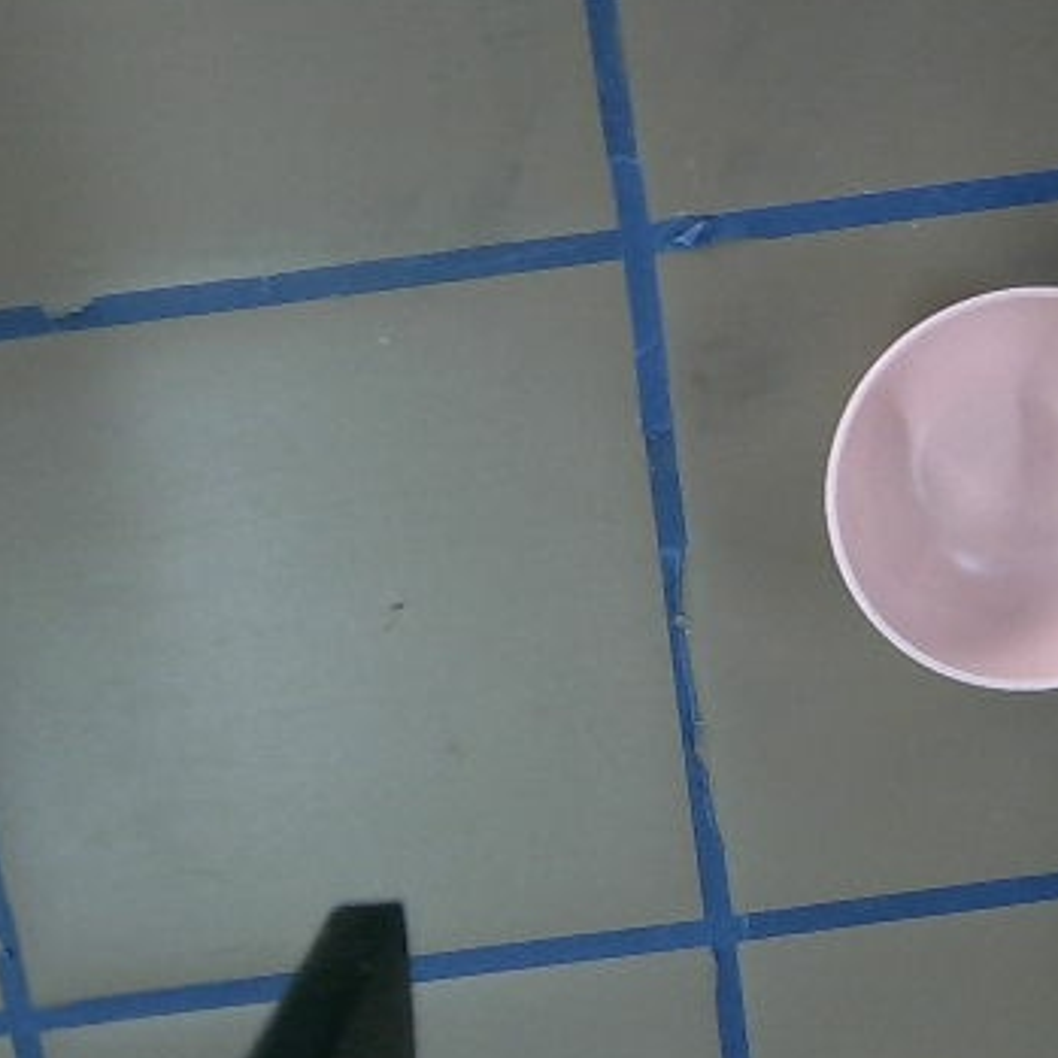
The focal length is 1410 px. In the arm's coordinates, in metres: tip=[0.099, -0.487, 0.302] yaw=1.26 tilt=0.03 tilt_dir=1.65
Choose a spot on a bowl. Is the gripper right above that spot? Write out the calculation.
Bowl: pixel (1032, 465)
Going straight down, the gripper lands at: (743, 514)
Gap right in the image ≈ 0.094 m
Gap up in the image ≈ 0.014 m
Image right, in the arm's axes = (cos(yaw), sin(yaw)) = (cos(1.26), sin(1.26)) = (0.306, 0.952)
Image up, in the arm's axes = (-sin(yaw), cos(yaw)) = (-0.952, 0.306)
Move = gap right × image right + gap up × image up = 0.094 × (0.306, 0.952) + 0.014 × (-0.952, 0.306) = (0.015, 0.094) m
Goal = tip + move = (0.099, -0.487) + (0.015, 0.094) = (0.114, -0.393) m
Distance to move = √(0.015² + 0.094²) = 0.095 m
Lined up (within 0.02 m)? 0.095 ≥ 0.02, so no
